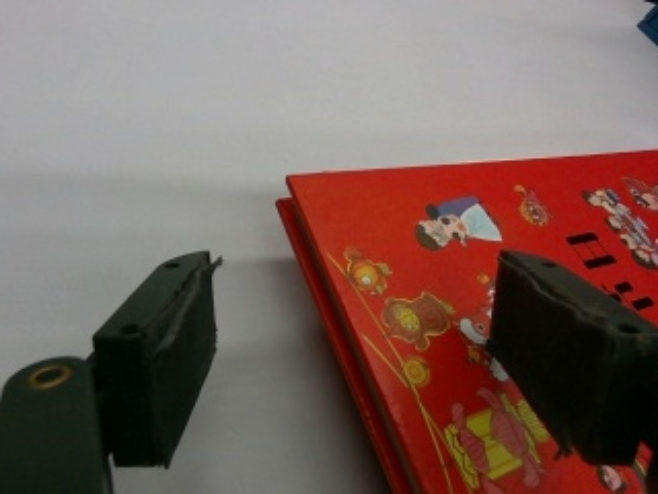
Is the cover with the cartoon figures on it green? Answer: No, it's red.
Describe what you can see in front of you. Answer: A red, book-like object with colourful cartoon figures on its cover lies on a plain, pale surface. Your two dark gripper fingers reach in from the left and right, with the right one over the cover. A bit of something blue shows at the top right corner.
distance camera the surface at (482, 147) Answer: 22.1cm.
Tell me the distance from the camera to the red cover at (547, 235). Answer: 13.7cm.
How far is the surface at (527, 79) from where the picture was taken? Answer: 28.1cm.
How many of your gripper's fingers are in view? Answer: Two.
